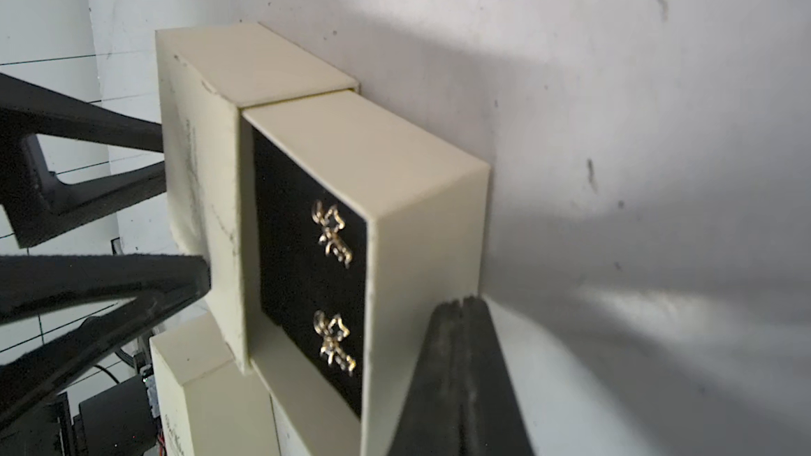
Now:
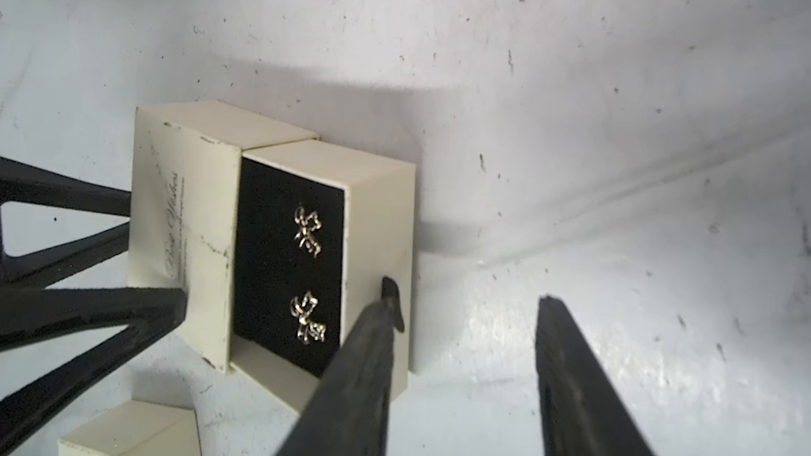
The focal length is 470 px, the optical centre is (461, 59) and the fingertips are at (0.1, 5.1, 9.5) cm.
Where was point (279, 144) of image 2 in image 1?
[296, 100]
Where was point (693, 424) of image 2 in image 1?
out of view
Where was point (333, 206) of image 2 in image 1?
[354, 220]
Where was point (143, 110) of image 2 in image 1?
[162, 36]
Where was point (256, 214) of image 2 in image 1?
[272, 189]
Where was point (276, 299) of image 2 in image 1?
[302, 297]
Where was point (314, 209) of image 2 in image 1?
[334, 205]
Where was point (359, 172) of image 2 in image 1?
[392, 192]
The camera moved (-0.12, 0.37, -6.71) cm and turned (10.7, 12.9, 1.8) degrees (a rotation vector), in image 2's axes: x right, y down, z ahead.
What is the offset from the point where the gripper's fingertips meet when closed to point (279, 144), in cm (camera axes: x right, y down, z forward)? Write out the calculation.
In image 1: (296, 100)
Lens distortion: small
Corrected for the turn = (296, 100) rotated by (-10.7, -12.9, -1.8) degrees = (158, 210)
Parallax in x = 158 - 279 = -121 px
Pixels from centre = 158 - 461 = -303 px
Depth = (focal length * move right - pixels from centre * move ahead) / parallax = (470 * (-0.12) - (-303) * (-6.71)) / (-121) = (-56.4 - 2033.13) / (-121) = -2089.53 / (-121) = 17.3 cm
Right of the camera: about -6.7 cm
Down from the camera: about 2.9 cm
From the fingertips = (right, down, depth) - fingertips = (-6.7, 2.9, 17.3) - (0.1, 5.1, 9.5) = (-6.8, -2.2, 7.8) cm
Between the fingers? no
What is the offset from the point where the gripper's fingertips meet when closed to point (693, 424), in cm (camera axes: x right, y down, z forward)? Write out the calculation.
In image 1: out of view, so can't triangulate
Estimated depth: about 11.6 cm
Right of the camera: about 5.8 cm
Down from the camera: about 8.4 cm
From the fingertips = (right, down, depth) - fingertips = (5.8, 8.4, 11.6) - (0.1, 5.1, 9.5) = (5.7, 3.3, 2.1) cm
Between the fingers? no
